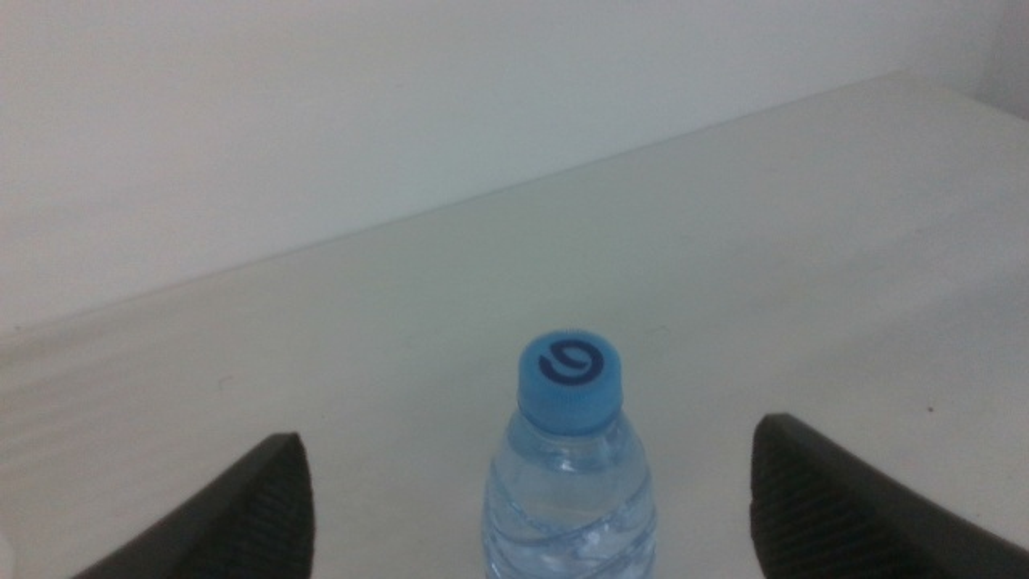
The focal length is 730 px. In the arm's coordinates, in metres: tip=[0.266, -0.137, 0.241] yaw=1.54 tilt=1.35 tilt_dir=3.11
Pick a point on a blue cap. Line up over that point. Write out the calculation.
Blue cap: pixel (569, 373)
Going straight down, the gripper lands: below the image
Offset right in the image ≈ 0.011 m
Offset up in the image ≈ 0.078 m
Image right, in the arm's axes = (cos(yaw), sin(yaw)) = (cos(1.54), sin(1.54)) = (0.031, 1.000)
Image up, in the arm's axes = (-sin(yaw), cos(yaw)) = (-1.000, 0.031)
Move = offset right * image right + offset up * image up = 0.011 * (0.031, 1.000) + 0.078 * (-1.000, 0.031) = (-0.078, 0.013) m
New position = tip + move = (0.266, -0.137) + (-0.078, 0.013) = (0.188, -0.124) m
Length of the move = sqrt((-0.078)^2 + 0.013^2) = 0.079 m
Lined up before the move (within 0.02 m)? 0.079 >= 0.02, so no
